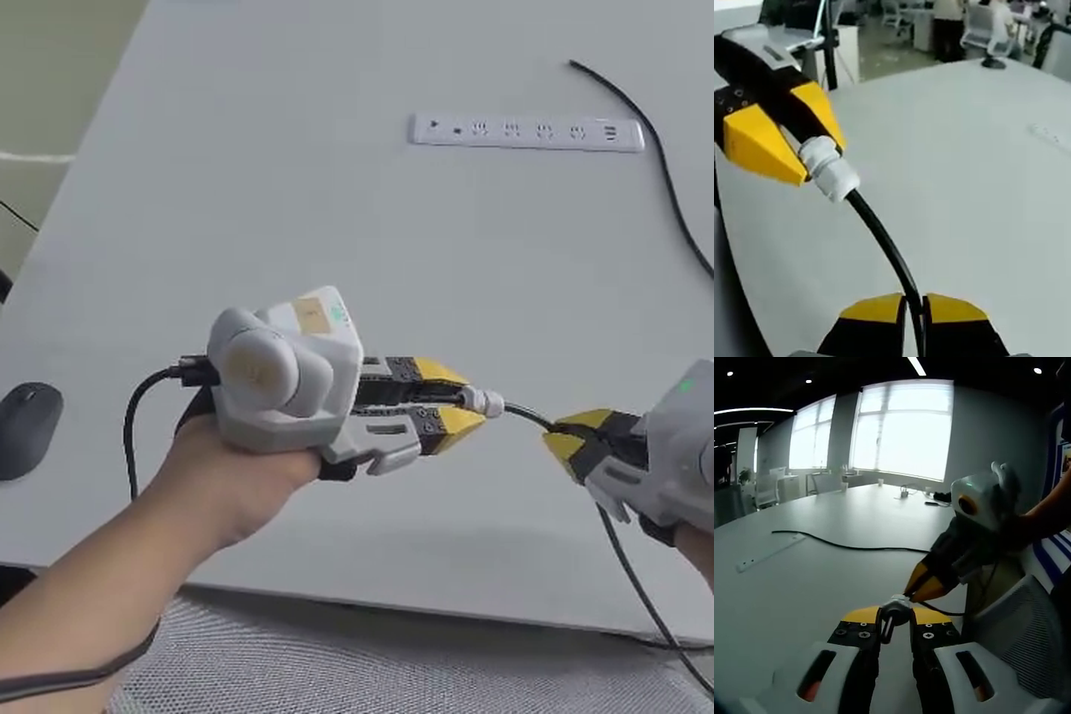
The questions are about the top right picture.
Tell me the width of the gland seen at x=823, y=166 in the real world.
approximately 0.7 inches
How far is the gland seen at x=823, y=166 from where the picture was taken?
approximately 4.5 inches
